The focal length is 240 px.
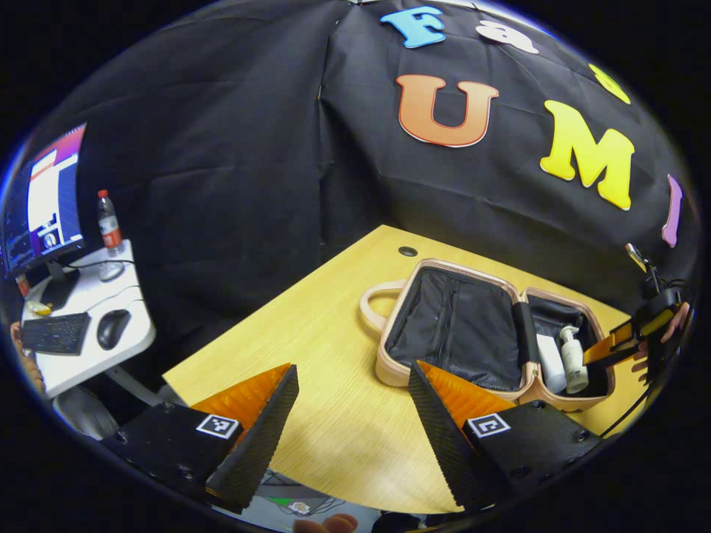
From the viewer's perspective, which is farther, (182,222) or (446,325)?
(182,222)

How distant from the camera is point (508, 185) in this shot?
1.733 feet

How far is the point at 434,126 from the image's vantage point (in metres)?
0.549

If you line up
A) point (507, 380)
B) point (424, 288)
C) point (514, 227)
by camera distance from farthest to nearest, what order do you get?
point (514, 227) → point (424, 288) → point (507, 380)

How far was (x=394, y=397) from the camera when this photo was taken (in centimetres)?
25.5

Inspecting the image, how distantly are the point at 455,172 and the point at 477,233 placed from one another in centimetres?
21.6

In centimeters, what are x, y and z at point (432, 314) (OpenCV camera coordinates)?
(11.5, 8.3, 33.7)

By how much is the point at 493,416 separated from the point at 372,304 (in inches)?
13.72

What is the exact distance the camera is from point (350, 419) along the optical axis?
224mm

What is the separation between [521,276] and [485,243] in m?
0.161

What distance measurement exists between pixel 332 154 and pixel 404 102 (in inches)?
12.48

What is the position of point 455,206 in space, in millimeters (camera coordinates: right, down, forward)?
(297, -206, 643)

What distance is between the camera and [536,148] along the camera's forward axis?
16.90 inches

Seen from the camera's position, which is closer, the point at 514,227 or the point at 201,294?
the point at 514,227

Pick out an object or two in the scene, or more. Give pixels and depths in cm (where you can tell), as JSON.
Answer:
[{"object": "pink hard-shell suitcase", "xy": [489, 333], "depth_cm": 30.9}, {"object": "pale wooden table", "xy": [329, 333], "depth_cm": 34.7}, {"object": "white pump bottle", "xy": [574, 359]}]

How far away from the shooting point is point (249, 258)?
2.549 ft

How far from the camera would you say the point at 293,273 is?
90.4 cm

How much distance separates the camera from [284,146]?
647 mm
